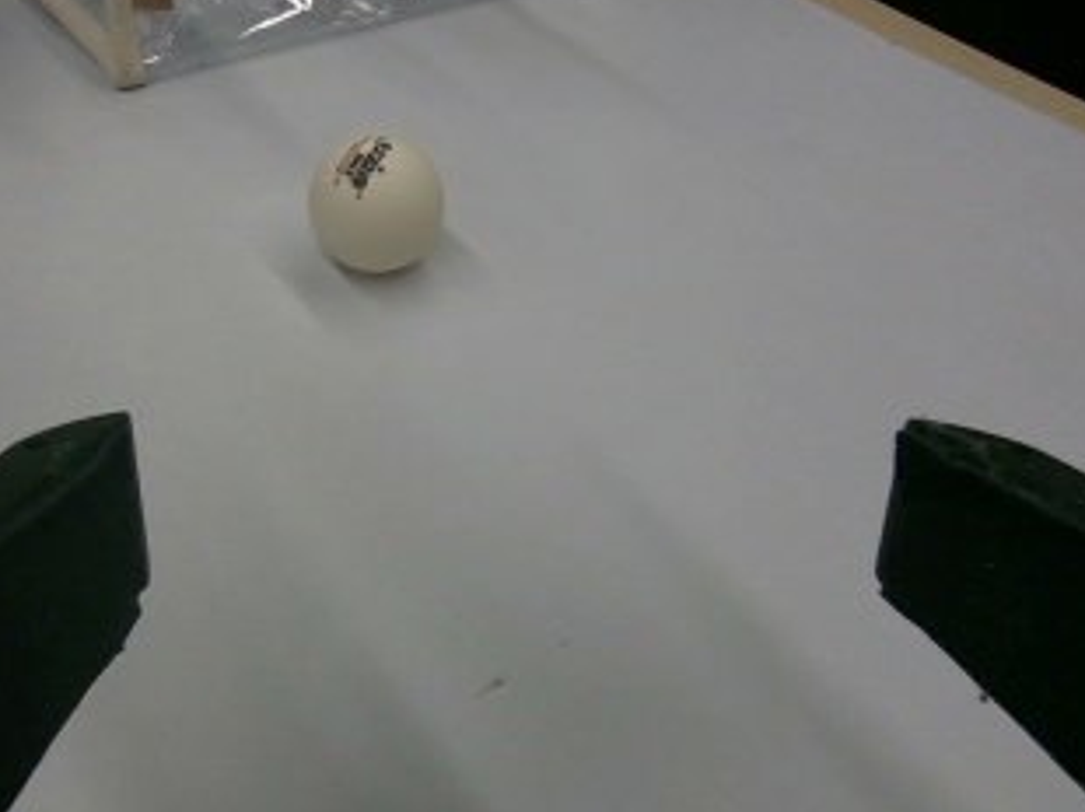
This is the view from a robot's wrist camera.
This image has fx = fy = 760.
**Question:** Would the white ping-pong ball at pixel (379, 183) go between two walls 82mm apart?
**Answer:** Yes

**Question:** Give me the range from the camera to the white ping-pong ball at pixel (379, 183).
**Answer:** 20.6cm

